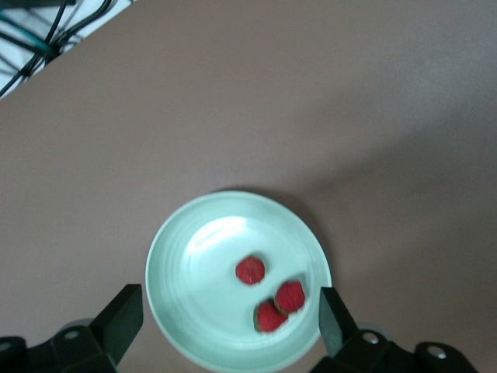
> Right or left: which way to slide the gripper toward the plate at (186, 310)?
It's left for the plate at (186, 310).
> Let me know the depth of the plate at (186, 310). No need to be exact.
Maybe 34cm.
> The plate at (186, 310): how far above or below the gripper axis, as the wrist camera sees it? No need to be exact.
9cm down in the tool frame.
